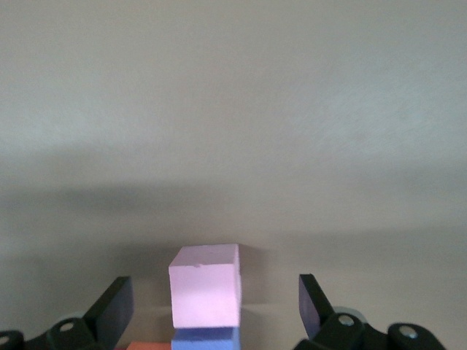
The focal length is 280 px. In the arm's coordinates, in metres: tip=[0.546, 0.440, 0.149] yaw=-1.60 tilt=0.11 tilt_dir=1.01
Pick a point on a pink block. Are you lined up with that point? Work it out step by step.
Pink block: pixel (203, 271)
Going straight down, the gripper lands at: (237, 222)
Error right in the image ≈ -0.026 m
Error up in the image ≈ -0.030 m
Image right, in the arm's axes = (cos(yaw), sin(yaw)) = (cos(-1.60), sin(-1.60)) = (-0.029, -1.000)
Image up, in the arm's axes = (-sin(yaw), cos(yaw)) = (1.000, -0.029)
Move = error right * image right + error up * image up = -0.026 * (-0.029, -1.000) + (-0.030) * (1.000, -0.029) = (-0.029, 0.027) m
Target = tip + move = (0.546, 0.440) + (-0.029, 0.027) = (0.517, 0.467) m
Length of the move = sqrt((-0.029)^2 + 0.027^2) = 0.040 m
Lined up (within 0.02 m)? 0.040 >= 0.02, so no
